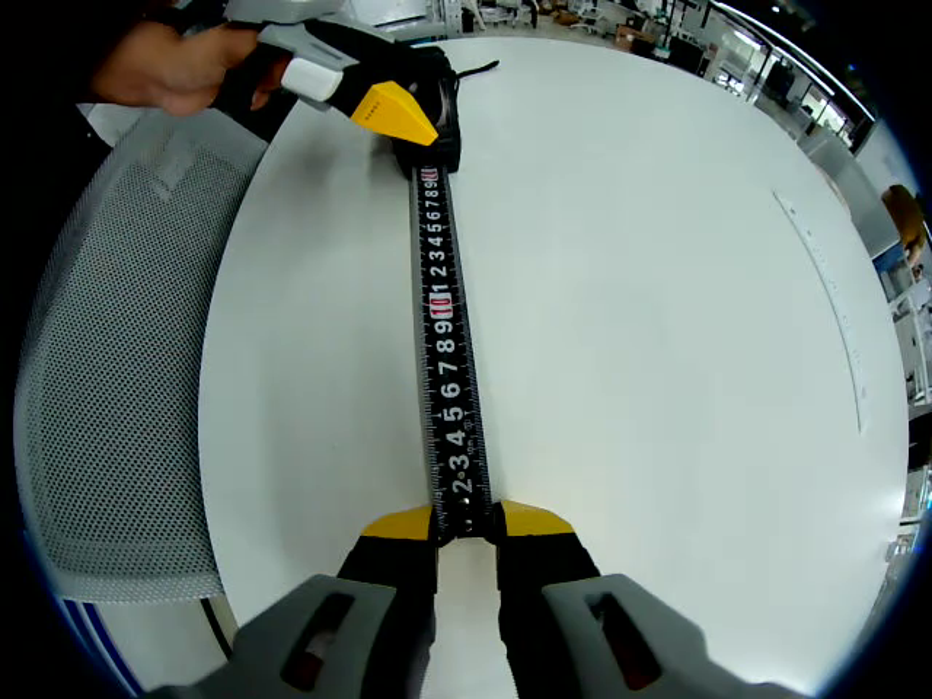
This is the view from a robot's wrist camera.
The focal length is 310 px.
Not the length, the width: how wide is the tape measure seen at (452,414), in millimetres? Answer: around 23 mm
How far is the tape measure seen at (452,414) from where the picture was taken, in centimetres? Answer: around 12.4 cm
